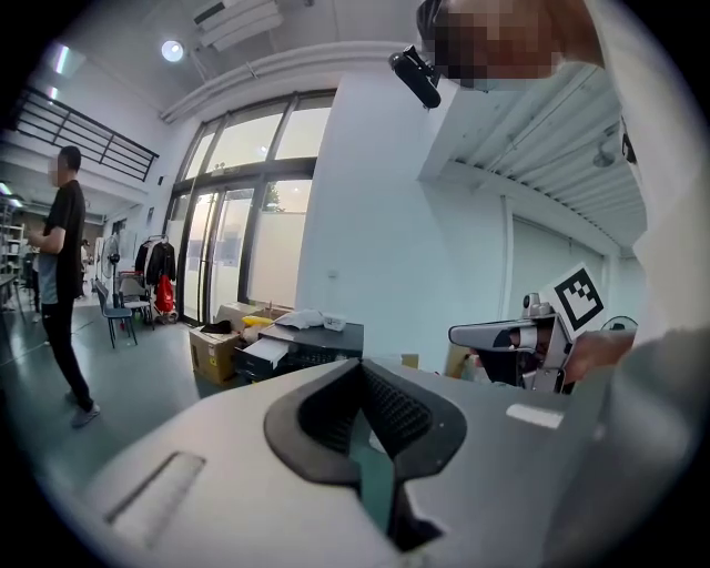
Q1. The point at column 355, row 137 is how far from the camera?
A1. The camera is separated from the point at column 355, row 137 by 165 cm.

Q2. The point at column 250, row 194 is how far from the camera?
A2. The camera is separated from the point at column 250, row 194 by 206 cm.

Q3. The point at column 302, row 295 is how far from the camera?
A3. The camera is separated from the point at column 302, row 295 by 168 cm.

